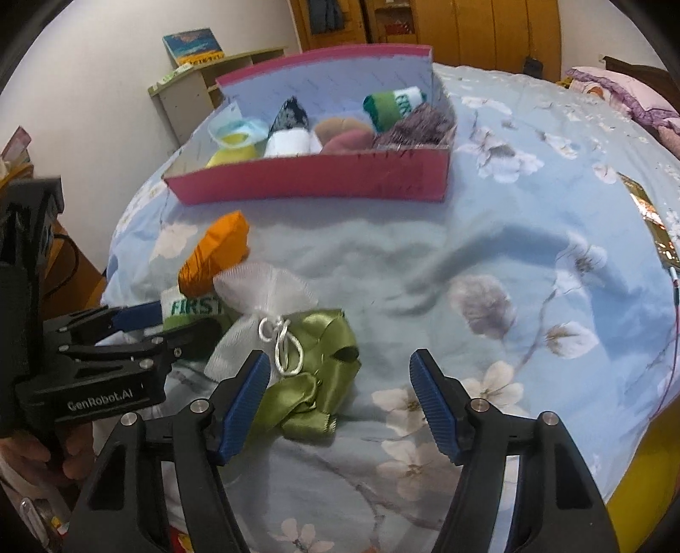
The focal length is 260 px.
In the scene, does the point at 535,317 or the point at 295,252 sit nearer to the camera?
the point at 535,317

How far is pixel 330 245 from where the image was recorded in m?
0.18

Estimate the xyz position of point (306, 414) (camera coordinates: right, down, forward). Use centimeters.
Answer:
(-1.6, 6.0, 11.1)

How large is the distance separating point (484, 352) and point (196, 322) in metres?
0.17

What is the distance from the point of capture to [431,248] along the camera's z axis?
0.16 meters

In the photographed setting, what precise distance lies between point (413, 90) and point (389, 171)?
11.5 cm

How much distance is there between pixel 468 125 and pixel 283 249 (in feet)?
0.77

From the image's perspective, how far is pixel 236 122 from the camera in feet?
0.72

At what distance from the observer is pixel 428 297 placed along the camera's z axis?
150 millimetres

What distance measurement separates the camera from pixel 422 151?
0.15 m

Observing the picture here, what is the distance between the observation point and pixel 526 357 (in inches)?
4.69

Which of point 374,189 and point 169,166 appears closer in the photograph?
point 374,189

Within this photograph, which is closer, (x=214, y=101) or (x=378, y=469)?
(x=378, y=469)

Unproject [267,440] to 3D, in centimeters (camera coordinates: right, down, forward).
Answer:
(-3.8, 8.0, 11.4)

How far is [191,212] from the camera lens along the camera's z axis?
0.24 metres

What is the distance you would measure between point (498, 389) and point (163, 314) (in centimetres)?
21.8

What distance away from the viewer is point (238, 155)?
0.754ft
